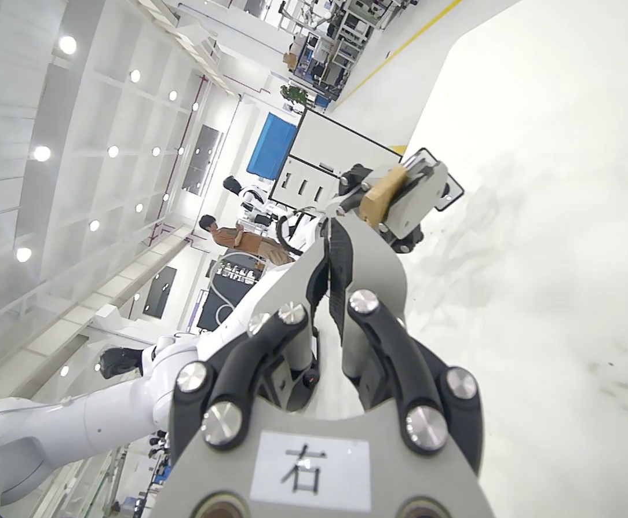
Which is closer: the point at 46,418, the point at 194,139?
The point at 46,418.
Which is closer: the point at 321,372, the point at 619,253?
The point at 619,253.
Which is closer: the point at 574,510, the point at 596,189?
The point at 574,510.
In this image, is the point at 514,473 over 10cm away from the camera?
Yes.
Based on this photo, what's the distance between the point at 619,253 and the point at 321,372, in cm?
52.3cm.
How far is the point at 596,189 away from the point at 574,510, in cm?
22.5cm.
